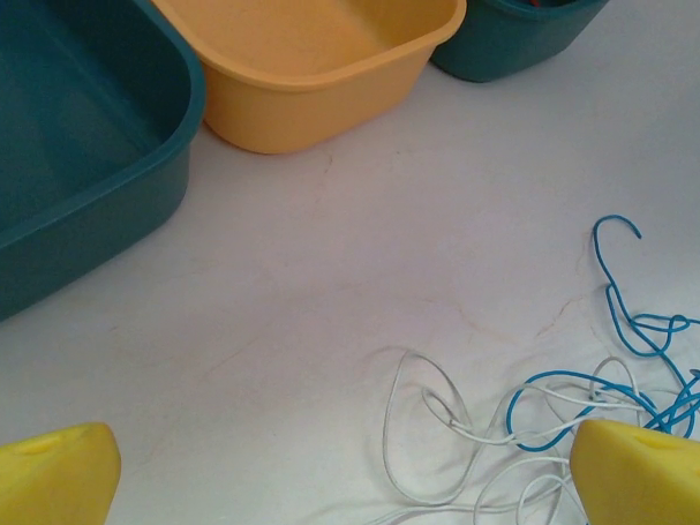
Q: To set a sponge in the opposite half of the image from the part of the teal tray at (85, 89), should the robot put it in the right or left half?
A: right
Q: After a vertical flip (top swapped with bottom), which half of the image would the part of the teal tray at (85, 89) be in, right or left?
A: left
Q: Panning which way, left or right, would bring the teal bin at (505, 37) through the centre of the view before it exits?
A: right
